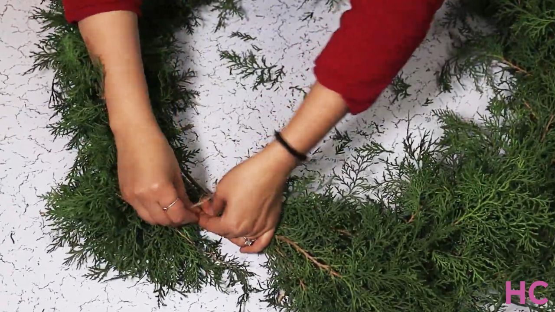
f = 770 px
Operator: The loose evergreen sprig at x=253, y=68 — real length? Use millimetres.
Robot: 99 millimetres
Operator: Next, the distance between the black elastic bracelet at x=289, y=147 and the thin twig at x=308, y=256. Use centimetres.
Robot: 17.0 centimetres
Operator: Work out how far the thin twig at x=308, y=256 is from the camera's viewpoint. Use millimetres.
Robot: 1032 millimetres
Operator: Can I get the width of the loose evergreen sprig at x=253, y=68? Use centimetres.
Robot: 5.2 centimetres
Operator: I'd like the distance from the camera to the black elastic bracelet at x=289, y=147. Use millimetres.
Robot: 947 millimetres
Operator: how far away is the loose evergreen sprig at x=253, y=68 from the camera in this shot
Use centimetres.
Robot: 112.9 centimetres
